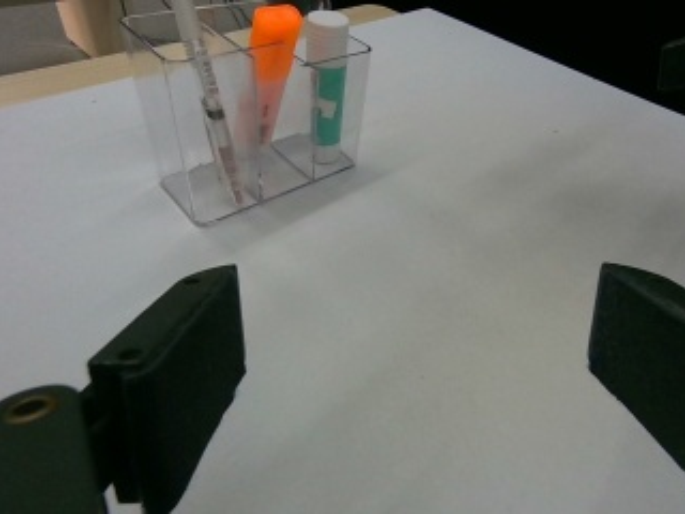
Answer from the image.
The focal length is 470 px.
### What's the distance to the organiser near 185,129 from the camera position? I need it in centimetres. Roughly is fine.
The camera is 24 cm from the organiser near 185,129.

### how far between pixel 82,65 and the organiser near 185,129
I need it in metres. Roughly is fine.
About 0.31 m, straight-line.

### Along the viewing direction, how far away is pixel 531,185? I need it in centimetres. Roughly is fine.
That's 35 cm.

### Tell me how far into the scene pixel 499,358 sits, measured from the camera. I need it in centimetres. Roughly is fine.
That's 23 cm.

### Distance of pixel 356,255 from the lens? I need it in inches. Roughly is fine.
About 11 in.

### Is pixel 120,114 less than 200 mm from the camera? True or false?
false

